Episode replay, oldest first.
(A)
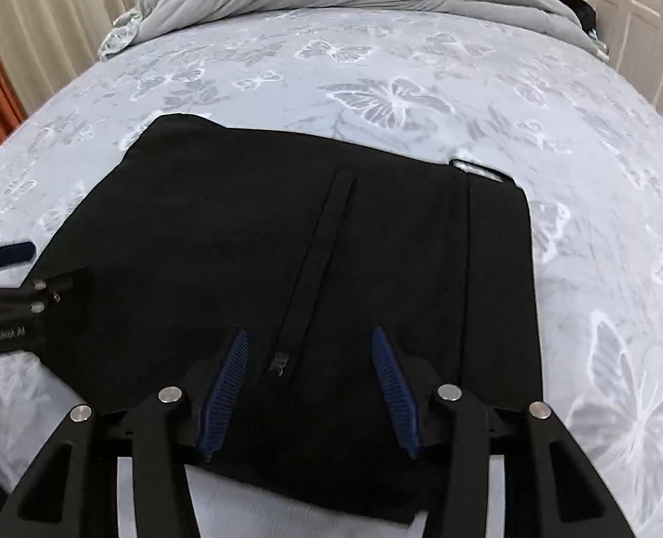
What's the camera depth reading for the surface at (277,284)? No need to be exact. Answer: Approx. 155 mm.
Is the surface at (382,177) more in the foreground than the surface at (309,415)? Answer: Nope.
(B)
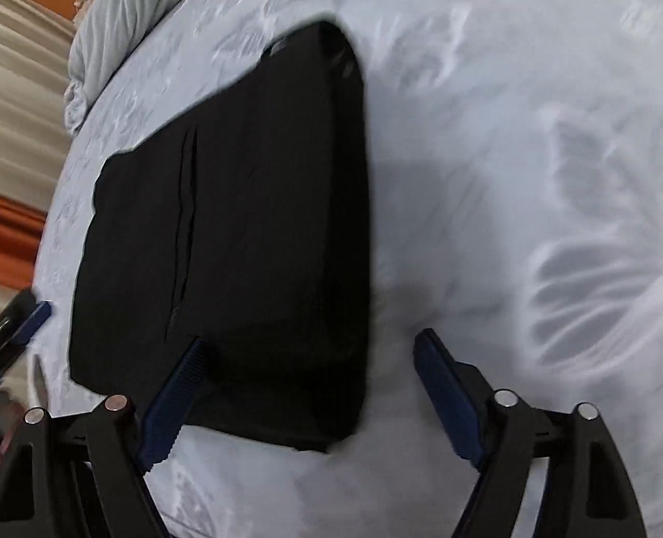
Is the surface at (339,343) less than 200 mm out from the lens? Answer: Yep.
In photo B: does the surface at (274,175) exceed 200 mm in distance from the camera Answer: Nope.
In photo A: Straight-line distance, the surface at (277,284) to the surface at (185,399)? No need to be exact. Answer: Approx. 89 mm.
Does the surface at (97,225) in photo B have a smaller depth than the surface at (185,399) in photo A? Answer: Nope.
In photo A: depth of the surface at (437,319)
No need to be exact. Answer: Approx. 142 mm.
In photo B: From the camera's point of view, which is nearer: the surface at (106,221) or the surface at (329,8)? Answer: The surface at (329,8).
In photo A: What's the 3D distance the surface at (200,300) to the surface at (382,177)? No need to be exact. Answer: Approx. 127 mm.
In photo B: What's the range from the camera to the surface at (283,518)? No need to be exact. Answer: Approx. 120 mm.
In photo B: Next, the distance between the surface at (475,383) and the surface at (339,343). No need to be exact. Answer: Approx. 45 mm.
